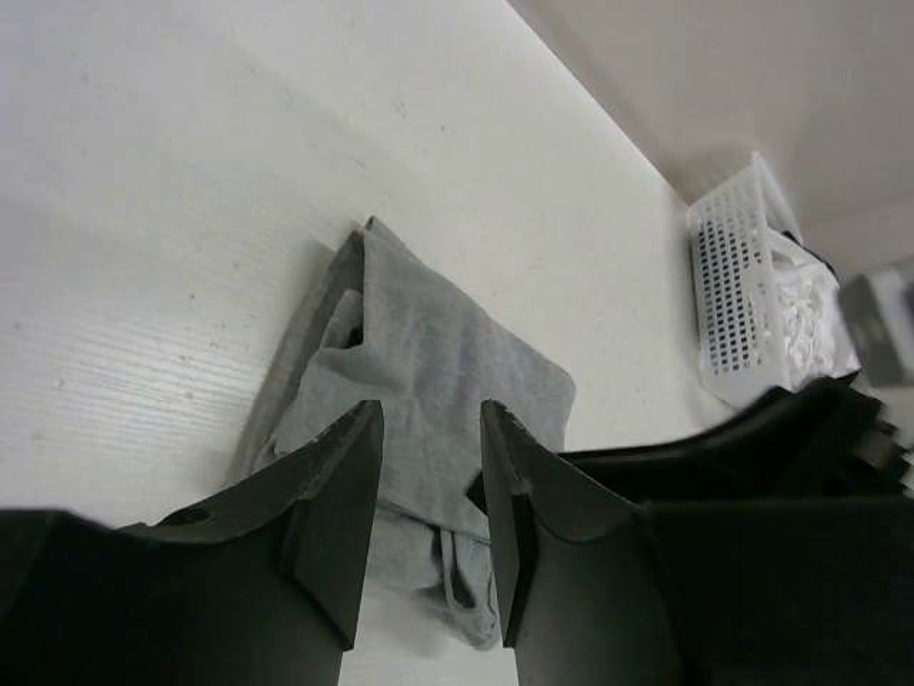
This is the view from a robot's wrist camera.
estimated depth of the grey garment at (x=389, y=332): 27.7 centimeters
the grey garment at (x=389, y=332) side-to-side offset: 2.4 centimeters left
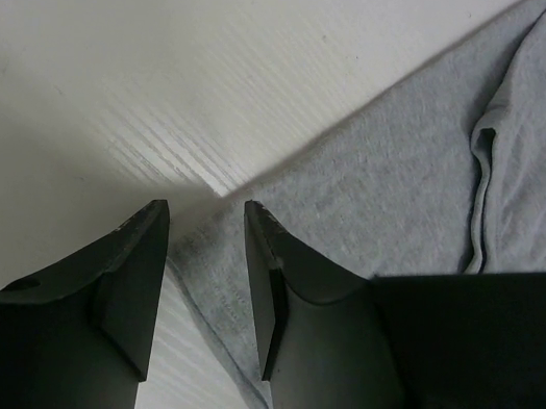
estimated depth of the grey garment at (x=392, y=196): 21.1 centimeters
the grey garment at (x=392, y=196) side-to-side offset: 9.6 centimeters right
